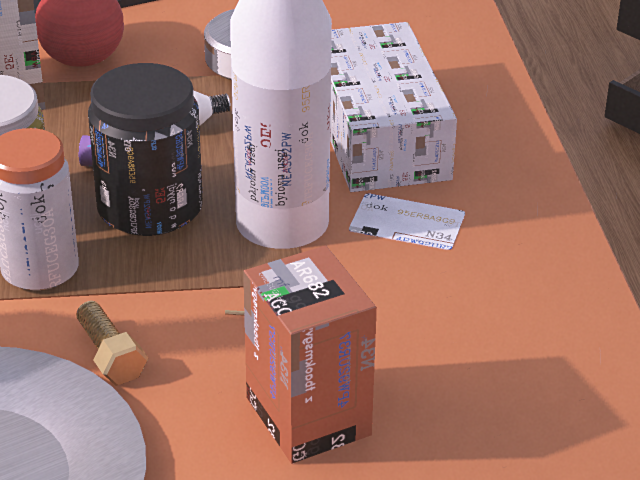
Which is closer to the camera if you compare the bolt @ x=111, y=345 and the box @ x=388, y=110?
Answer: the bolt
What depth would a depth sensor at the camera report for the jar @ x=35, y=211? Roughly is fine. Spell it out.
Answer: four feet
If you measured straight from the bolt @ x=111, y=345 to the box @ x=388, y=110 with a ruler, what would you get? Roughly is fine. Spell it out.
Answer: one foot
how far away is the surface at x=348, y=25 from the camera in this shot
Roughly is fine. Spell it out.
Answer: five feet
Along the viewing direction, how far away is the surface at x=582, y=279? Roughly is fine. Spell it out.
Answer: four feet
